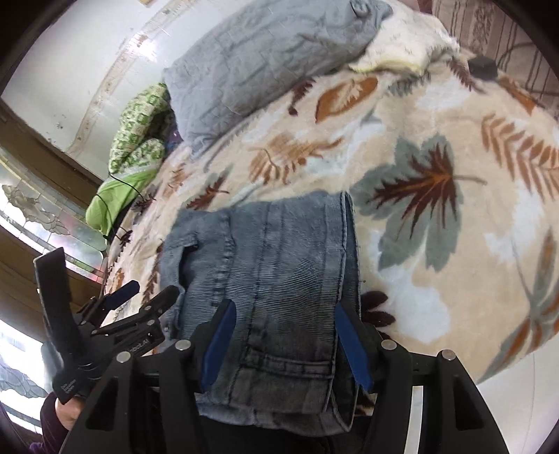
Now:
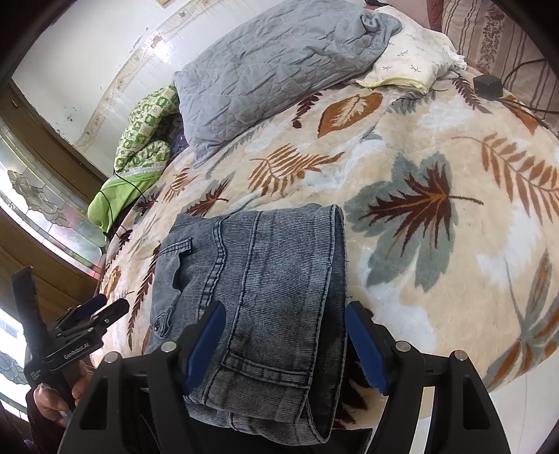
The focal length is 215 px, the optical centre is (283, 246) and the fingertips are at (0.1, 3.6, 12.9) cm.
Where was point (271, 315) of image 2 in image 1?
[289, 306]
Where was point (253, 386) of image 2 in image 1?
[276, 380]
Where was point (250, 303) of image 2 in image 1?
[266, 295]
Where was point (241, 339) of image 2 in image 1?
[259, 333]
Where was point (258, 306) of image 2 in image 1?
[275, 298]
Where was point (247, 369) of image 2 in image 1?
[269, 364]
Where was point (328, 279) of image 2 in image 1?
[344, 265]
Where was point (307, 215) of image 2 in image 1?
[318, 203]
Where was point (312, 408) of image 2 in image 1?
[336, 397]
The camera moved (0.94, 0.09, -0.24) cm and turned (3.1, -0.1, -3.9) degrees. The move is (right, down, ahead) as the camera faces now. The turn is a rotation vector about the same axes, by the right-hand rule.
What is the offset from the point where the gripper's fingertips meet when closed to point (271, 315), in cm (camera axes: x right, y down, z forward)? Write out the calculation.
Same point in image 1: (289, 306)
Lens distortion: small
With the camera's turn undone = (289, 306) rotated by (-3.1, 0.1, 3.9) degrees = (285, 319)
Disparity in x = 285 - 271 = 14 px
Pixels from centre = 285 - 283 = 2 px
Depth = (focal length * move right - pixels from centre * move ahead) / disparity = (215 * 0.94 - 2 * (-0.24)) / 14 = (202.1 - (-0.48)) / 14 = 202.58 / 14 = 14.5 cm
Right of the camera ~ -0.8 cm
Down from the camera ~ 4.8 cm
From the fingertips = (right, down, depth) - fingertips = (-0.8, 4.8, 14.5) - (0.1, 3.6, 12.9) = (-0.9, 1.2, 1.6) cm
Would closing now pinch that exact spot? maybe
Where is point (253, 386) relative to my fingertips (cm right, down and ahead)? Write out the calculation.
Same point in image 1: (276, 380)
Lens distortion: too large to triangulate
Depth by eye ~ 12.7 cm
Right of the camera ~ -2.1 cm
Down from the camera ~ 9.8 cm
From the fingertips = (right, down, depth) - fingertips = (-2.1, 9.8, 12.7) - (0.1, 3.6, 12.9) = (-2.2, 6.2, -0.2) cm
Would closing now pinch that exact spot? no
